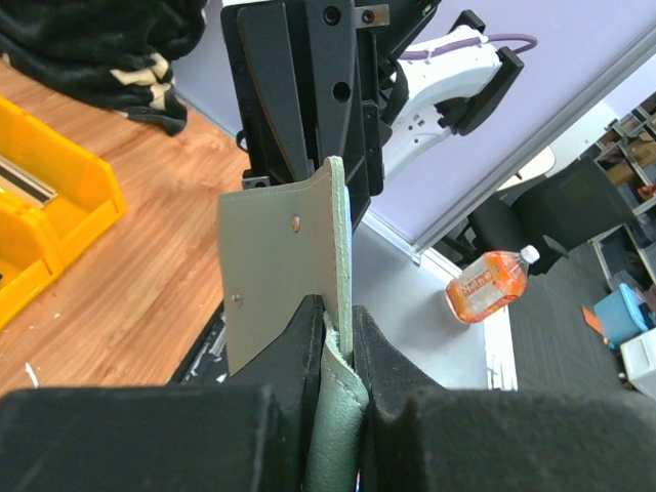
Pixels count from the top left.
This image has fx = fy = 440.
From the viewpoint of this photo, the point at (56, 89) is 67.0 cm away.
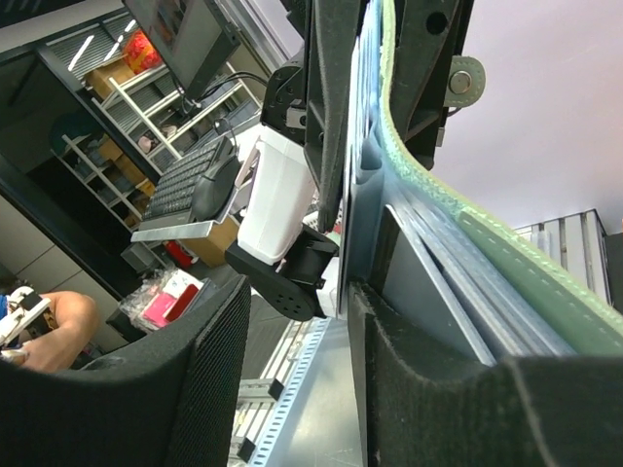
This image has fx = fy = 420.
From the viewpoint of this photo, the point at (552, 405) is 3.1 cm away.
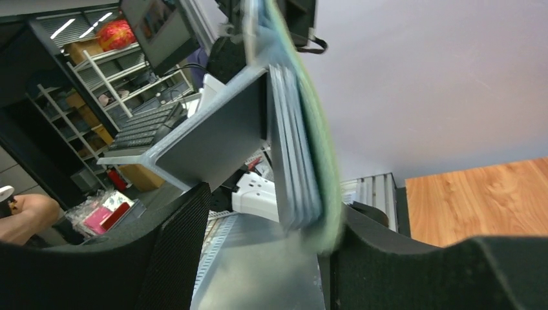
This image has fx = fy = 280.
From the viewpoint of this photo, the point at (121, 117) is 402.5 cm away.
